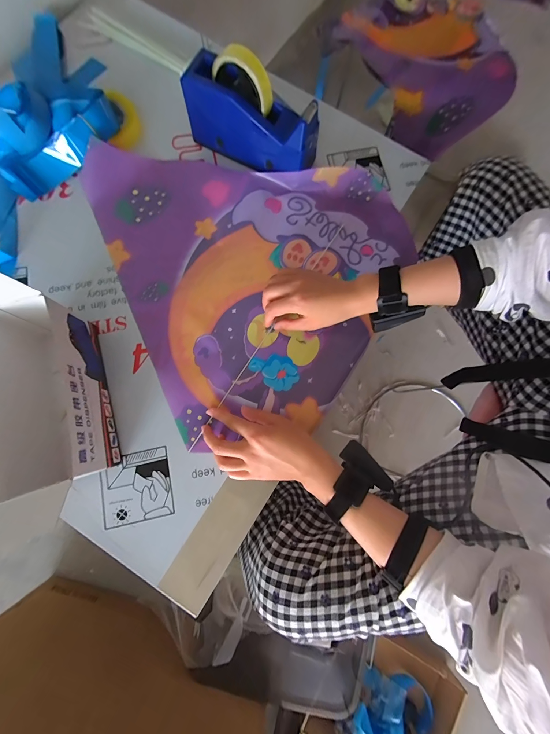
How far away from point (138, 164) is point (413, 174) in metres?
0.473

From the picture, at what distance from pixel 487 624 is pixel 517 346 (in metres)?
0.335

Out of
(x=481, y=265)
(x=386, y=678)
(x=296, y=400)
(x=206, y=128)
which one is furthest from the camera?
(x=386, y=678)

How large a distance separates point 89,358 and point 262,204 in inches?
14.11

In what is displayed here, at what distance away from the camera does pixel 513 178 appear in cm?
42.2

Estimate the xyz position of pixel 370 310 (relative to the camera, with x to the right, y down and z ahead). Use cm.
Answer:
(12.5, -7.4, 36.6)

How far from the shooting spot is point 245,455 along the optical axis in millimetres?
355

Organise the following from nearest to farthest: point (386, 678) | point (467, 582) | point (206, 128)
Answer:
1. point (467, 582)
2. point (206, 128)
3. point (386, 678)

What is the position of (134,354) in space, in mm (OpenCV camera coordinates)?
(-209, -19, 415)

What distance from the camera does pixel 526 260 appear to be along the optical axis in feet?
0.905

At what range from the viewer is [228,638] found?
0.638m

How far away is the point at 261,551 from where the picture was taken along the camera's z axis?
36.5 cm

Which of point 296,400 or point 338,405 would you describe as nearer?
point 296,400

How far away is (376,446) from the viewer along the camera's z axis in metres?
0.850

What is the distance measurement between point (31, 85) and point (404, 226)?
64.7 centimetres

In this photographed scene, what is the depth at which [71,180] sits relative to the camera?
1.540 ft

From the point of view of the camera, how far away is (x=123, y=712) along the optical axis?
18.71 inches

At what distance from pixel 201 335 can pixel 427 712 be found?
108.4 cm

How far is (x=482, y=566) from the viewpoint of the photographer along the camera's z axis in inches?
10.48

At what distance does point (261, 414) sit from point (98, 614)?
0.695 meters

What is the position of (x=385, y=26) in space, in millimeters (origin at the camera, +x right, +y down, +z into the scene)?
(249, -766, 626)

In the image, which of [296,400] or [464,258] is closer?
[464,258]
